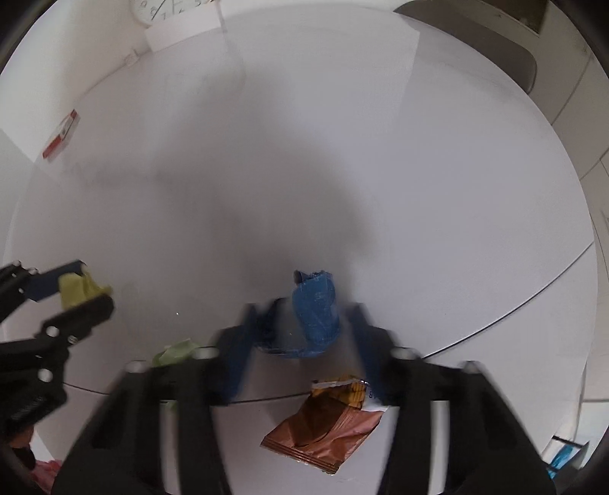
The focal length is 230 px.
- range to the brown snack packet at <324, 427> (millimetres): 98
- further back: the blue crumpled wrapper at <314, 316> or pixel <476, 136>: pixel <476, 136>
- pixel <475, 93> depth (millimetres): 207
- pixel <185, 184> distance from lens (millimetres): 170
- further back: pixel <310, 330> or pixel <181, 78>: pixel <181, 78>
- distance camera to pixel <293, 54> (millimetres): 239
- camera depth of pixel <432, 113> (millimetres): 186
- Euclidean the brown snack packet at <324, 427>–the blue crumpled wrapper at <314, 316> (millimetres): 62
